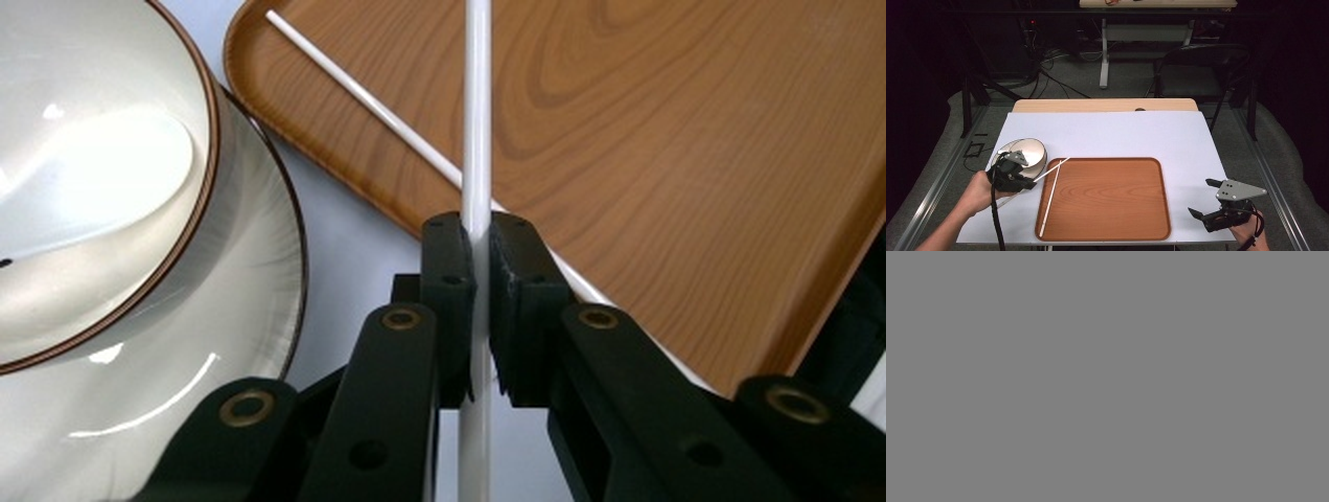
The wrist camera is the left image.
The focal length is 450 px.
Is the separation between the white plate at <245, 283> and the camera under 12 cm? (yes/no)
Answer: No.
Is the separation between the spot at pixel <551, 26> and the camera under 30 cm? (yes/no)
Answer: Yes.
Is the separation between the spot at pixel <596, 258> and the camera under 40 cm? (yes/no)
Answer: Yes.
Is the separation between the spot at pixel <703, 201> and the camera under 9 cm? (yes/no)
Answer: No.
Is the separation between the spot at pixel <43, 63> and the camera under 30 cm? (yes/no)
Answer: Yes.
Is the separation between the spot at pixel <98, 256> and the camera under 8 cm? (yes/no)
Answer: No.
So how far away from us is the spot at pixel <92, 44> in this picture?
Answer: Approximately 15.7 cm.
